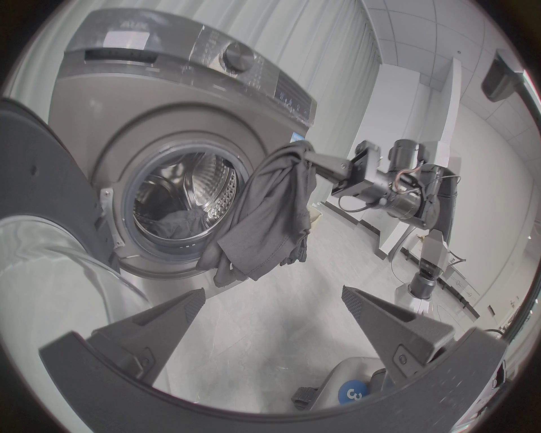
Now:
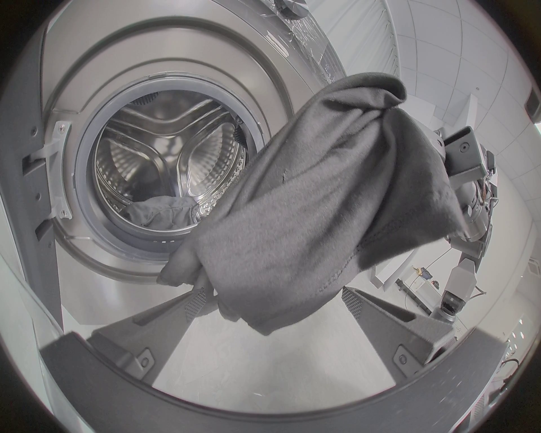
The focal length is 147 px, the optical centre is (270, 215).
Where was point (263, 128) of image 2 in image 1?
[243, 159]
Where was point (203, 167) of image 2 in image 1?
[203, 178]
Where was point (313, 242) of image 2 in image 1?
[264, 239]
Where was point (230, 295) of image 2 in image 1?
[235, 265]
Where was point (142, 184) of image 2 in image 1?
[157, 203]
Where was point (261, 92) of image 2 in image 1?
[235, 135]
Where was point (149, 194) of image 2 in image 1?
[165, 211]
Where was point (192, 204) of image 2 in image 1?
[202, 214]
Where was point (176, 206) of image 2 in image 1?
[191, 218]
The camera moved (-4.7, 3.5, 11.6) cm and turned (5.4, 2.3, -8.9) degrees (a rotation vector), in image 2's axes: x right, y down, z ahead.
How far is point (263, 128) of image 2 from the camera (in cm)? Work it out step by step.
Match in image 1: (243, 159)
Lens distortion: too large to triangulate
Depth: about 23.6 cm
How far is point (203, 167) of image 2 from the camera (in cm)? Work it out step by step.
Match in image 1: (203, 178)
Lens distortion: too large to triangulate
Depth: about 47.8 cm
